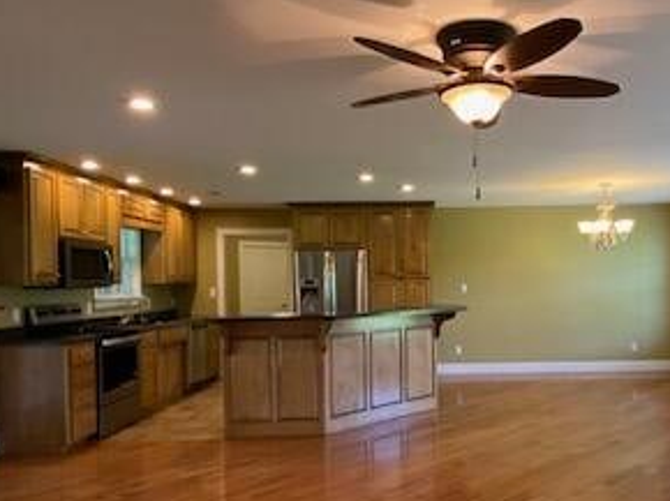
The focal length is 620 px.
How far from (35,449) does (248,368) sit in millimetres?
1755

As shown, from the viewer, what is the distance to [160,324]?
23.1 feet

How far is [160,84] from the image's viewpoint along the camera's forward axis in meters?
3.52

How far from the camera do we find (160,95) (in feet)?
12.2

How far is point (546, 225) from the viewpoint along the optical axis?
27.6ft

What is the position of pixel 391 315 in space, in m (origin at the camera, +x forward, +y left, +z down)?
(5.91, -0.59, 0.64)

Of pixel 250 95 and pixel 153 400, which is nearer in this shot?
pixel 250 95

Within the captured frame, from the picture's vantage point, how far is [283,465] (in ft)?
15.0

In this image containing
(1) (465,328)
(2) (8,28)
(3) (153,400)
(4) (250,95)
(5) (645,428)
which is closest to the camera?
(2) (8,28)

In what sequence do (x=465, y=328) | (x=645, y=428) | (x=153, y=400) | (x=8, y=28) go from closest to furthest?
(x=8, y=28) → (x=645, y=428) → (x=153, y=400) → (x=465, y=328)

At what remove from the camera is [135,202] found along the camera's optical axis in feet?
23.9

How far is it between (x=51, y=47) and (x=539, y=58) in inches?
84.8

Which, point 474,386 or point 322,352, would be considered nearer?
point 322,352

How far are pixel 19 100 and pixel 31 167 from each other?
5.60 feet

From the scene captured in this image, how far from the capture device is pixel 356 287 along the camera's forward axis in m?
7.90

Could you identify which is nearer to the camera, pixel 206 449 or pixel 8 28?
pixel 8 28

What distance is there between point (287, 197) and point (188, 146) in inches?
110

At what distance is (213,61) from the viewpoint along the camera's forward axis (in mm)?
3114

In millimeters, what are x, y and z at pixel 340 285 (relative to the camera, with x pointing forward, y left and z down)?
(7887, -141, 467)

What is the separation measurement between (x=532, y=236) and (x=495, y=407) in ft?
10.2

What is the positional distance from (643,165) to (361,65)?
11.9 ft

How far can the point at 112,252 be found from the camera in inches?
264

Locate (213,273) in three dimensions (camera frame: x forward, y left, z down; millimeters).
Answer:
(8825, 1570, 357)
